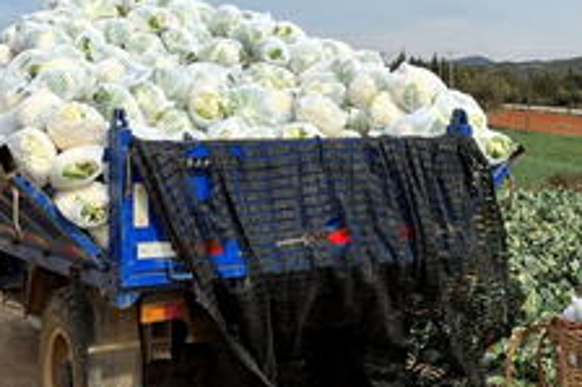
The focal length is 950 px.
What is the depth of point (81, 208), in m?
5.195
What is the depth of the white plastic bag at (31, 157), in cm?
524.6
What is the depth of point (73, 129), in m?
5.402
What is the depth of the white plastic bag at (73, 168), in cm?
521.9
